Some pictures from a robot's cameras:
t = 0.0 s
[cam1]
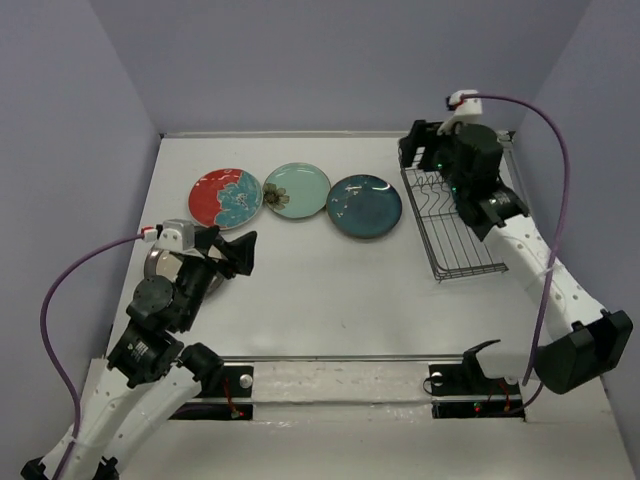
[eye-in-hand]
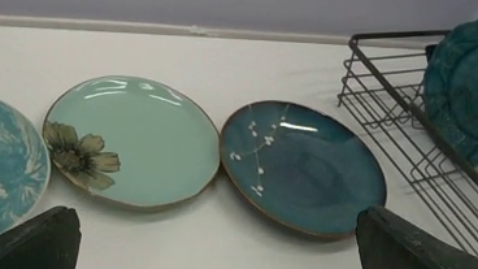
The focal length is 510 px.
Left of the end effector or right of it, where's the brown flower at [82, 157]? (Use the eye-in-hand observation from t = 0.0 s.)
left
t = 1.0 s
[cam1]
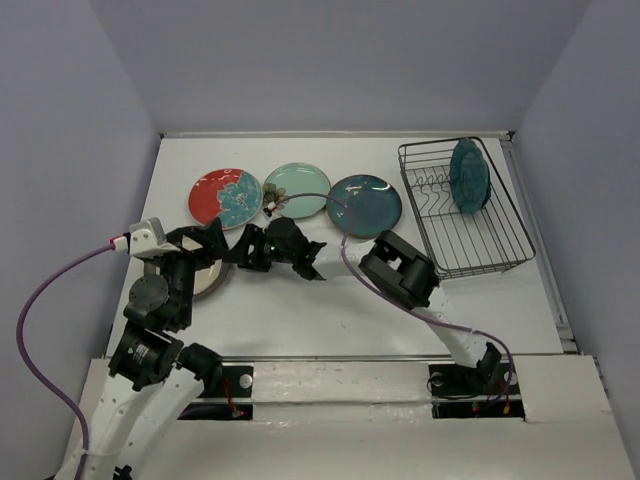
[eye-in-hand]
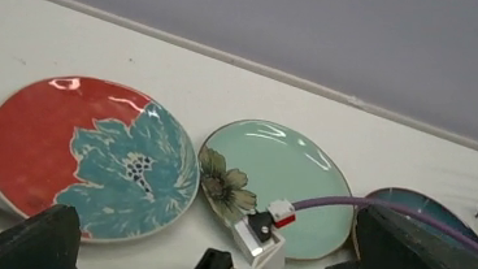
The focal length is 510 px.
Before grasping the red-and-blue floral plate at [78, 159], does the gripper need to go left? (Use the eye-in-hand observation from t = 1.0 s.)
yes
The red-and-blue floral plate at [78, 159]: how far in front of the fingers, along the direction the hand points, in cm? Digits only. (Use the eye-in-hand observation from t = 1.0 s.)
24.0
